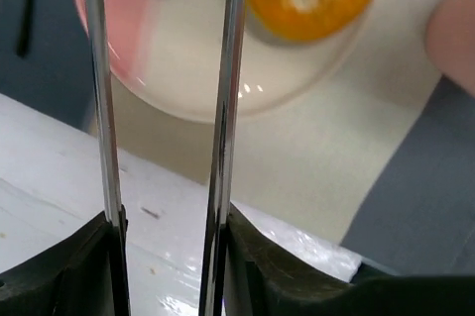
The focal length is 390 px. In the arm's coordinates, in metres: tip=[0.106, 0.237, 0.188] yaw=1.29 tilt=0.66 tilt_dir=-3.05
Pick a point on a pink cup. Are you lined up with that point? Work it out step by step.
Pink cup: pixel (464, 27)
Where the gripper would land if lowered vertically: (237, 130)
Offset right in the image ≈ 0.117 m
Offset up in the image ≈ 0.068 m
Image right, in the arm's axes = (cos(yaw), sin(yaw)) = (cos(1.29), sin(1.29)) = (0.277, 0.961)
Image up, in the arm's axes = (-sin(yaw), cos(yaw)) = (-0.961, 0.277)
Move = offset right * image right + offset up * image up = 0.117 * (0.277, 0.961) + 0.068 * (-0.961, 0.277) = (-0.033, 0.131) m
New position = tip + move = (0.106, 0.237) + (-0.033, 0.131) = (0.073, 0.368) m
Length of the move = sqrt((-0.033)^2 + 0.131^2) = 0.135 m
Lined up (within 0.02 m)? 0.135 >= 0.02, so no
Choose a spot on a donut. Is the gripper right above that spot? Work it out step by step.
Donut: pixel (300, 7)
Where the gripper would land if lowered vertically: (237, 130)
Offset right in the image ≈ 0.042 m
Offset up in the image ≈ 0.082 m
Image right, in the arm's axes = (cos(yaw), sin(yaw)) = (cos(1.29), sin(1.29)) = (0.277, 0.961)
Image up, in the arm's axes = (-sin(yaw), cos(yaw)) = (-0.961, 0.277)
Move = offset right * image right + offset up * image up = 0.042 * (0.277, 0.961) + 0.082 * (-0.961, 0.277) = (-0.067, 0.063) m
New position = tip + move = (0.106, 0.237) + (-0.067, 0.063) = (0.039, 0.300) m
Length of the move = sqrt((-0.067)^2 + 0.063^2) = 0.092 m
Lined up (within 0.02 m)? 0.092 >= 0.02, so no
